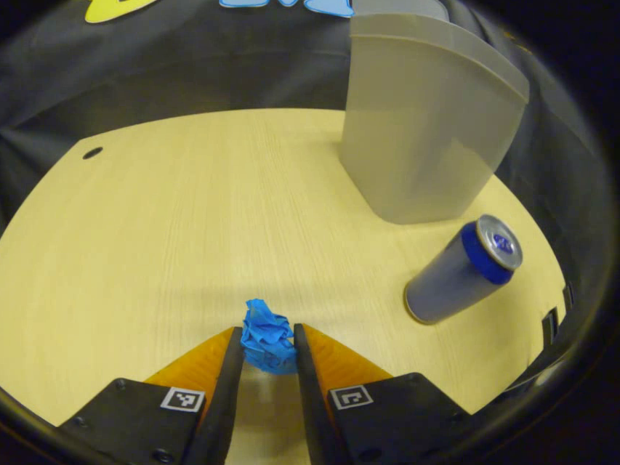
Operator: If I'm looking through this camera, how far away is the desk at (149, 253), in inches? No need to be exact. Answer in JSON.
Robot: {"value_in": 8}
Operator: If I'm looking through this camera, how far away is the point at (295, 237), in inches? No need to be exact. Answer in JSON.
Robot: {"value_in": 10}
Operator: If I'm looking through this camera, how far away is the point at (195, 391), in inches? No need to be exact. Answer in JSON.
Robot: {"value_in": 2}
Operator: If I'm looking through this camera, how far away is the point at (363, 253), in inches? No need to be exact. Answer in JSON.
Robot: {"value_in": 10}
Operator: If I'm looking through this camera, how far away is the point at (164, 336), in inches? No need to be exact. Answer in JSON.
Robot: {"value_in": 6}
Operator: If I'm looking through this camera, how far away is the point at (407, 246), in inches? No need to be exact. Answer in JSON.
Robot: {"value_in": 11}
